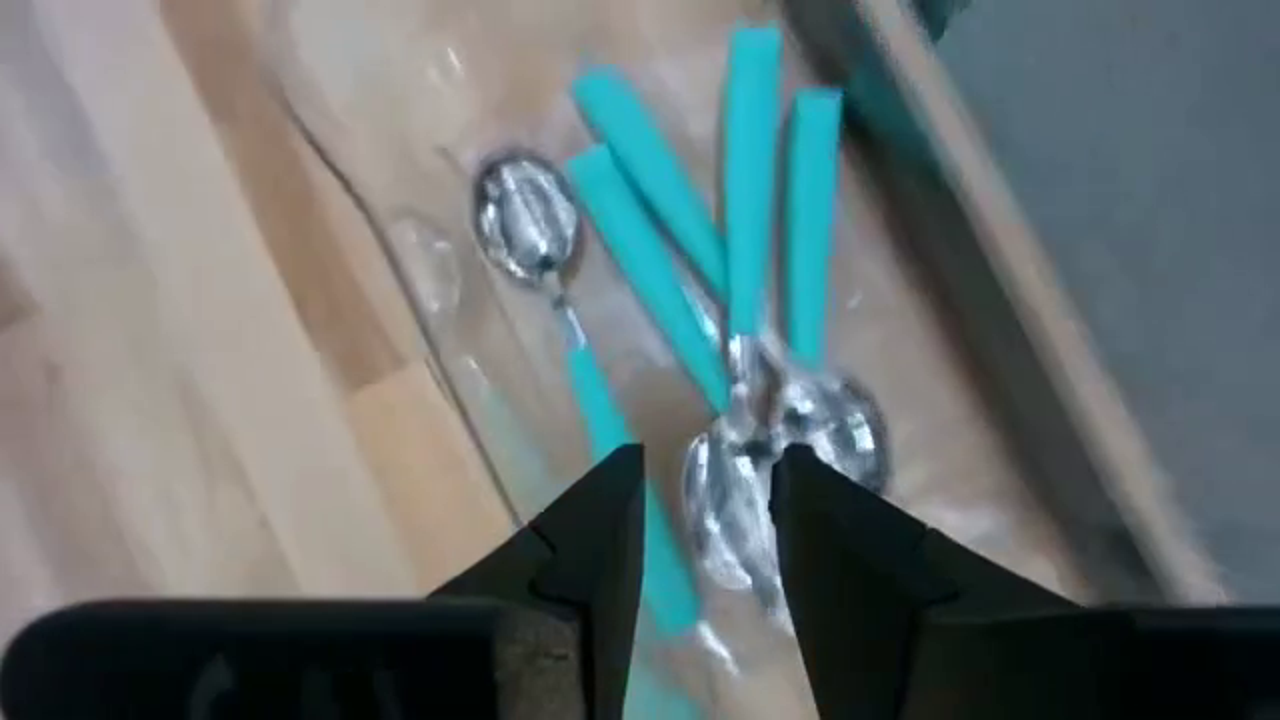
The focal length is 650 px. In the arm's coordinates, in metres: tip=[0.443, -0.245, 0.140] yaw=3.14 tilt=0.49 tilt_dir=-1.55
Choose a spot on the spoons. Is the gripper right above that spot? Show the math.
Spoons: at (731, 221)
Spot straight below the gripper: (681, 462)
Gap right in the image: about 0.017 m
Gap up in the image: about 0.084 m
Image right, in the arm's axes = (cos(yaw), sin(yaw)) = (cos(3.14), sin(3.14)) = (-1.000, 0.002)
Image up, in the arm's axes = (-sin(yaw), cos(yaw)) = (-0.002, -1.000)
Move = gap right * image right + gap up * image up = 0.017 * (-1.000, 0.002) + 0.084 * (-0.002, -1.000) = (-0.017, -0.084) m
Target = tip + move = (0.443, -0.245) + (-0.017, -0.084) = (0.426, -0.329) m
Distance to move = sqrt((-0.017)^2 + (-0.084)^2) = 0.086 m
Lined up (within 0.02 m)? 0.086 >= 0.02, so no
